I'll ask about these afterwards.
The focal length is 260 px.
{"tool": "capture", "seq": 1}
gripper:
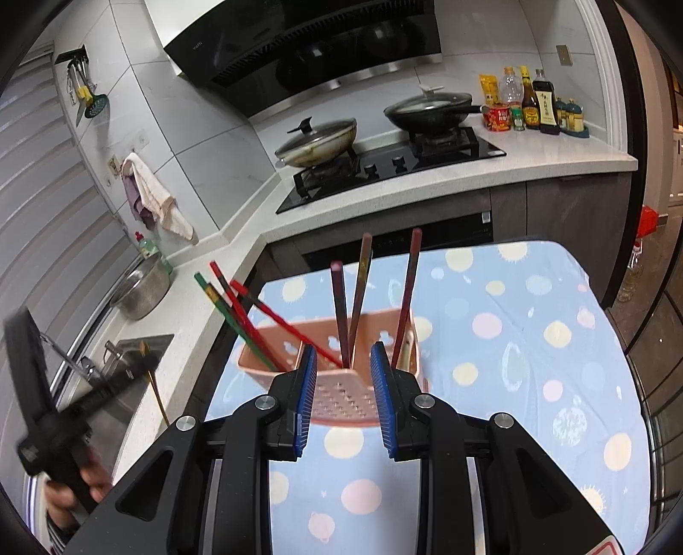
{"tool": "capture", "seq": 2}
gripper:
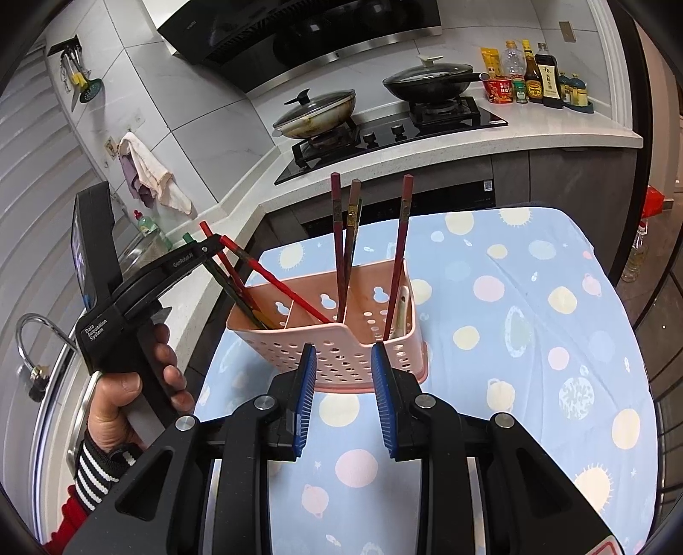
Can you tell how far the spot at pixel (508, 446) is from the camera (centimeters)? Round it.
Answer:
5 cm
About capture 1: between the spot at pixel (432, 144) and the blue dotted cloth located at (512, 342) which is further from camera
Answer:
the spot at pixel (432, 144)
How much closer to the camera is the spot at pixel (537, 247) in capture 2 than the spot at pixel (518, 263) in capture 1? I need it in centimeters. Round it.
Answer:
6 cm
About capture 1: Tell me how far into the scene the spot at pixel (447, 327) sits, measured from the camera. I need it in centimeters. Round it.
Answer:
37 cm
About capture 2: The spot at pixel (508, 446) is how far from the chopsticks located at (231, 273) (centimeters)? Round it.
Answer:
29 cm
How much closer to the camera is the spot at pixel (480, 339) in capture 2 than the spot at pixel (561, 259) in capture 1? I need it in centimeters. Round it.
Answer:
7 cm
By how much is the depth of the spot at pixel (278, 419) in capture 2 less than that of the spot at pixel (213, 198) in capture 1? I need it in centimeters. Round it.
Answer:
70 cm
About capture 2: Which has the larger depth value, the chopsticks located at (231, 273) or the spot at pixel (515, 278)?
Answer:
the spot at pixel (515, 278)
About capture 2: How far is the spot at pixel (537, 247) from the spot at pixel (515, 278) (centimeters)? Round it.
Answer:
8 cm
